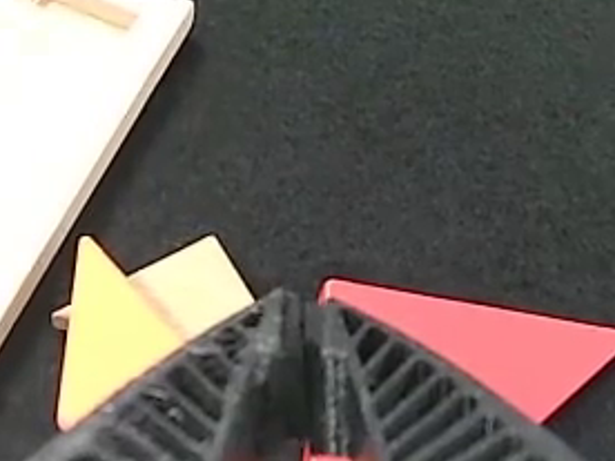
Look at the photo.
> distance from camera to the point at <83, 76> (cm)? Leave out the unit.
21.8
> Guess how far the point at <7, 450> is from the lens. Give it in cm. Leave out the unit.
18.5
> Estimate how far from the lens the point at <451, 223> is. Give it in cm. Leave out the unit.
22.0
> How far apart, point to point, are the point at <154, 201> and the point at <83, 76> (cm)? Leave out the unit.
3.2
